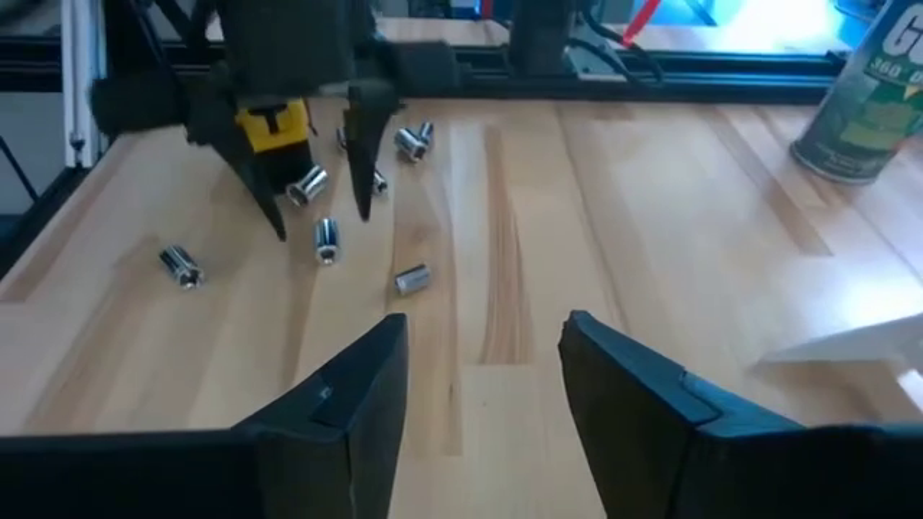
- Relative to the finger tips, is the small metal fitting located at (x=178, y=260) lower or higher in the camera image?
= higher
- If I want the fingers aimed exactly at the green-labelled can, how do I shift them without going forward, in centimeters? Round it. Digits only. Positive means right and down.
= [+29, -3]
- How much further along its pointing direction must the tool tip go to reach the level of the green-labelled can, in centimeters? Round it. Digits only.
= 26
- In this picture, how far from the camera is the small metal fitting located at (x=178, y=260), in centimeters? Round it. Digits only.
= 28
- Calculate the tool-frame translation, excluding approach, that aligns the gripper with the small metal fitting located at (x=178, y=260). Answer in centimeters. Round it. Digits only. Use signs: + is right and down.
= [-18, +4]
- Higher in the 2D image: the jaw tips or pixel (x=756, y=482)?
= the jaw tips
